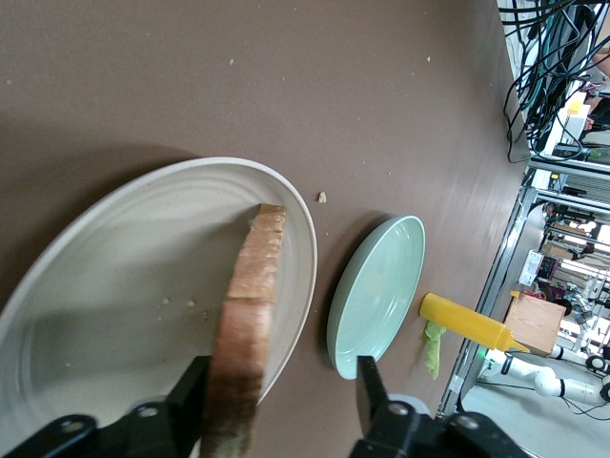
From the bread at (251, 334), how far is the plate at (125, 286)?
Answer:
Close to 0.082 m.
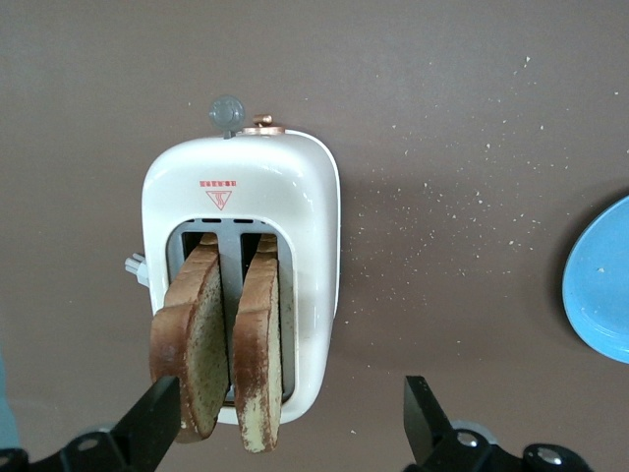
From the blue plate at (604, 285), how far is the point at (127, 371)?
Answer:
Close to 0.569 m.
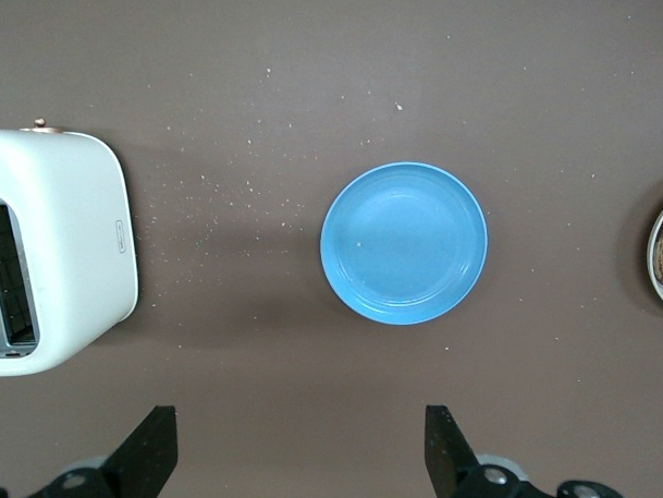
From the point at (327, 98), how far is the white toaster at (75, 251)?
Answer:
Close to 0.308 m.
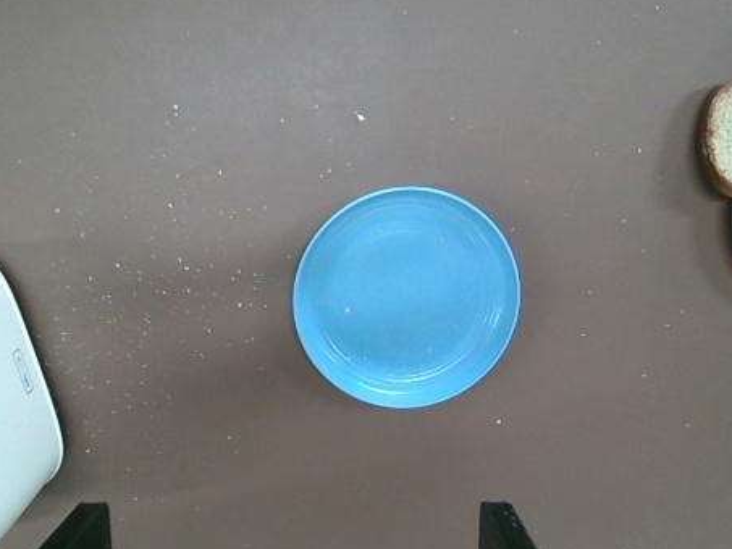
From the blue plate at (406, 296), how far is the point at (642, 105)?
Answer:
Close to 0.267 m.
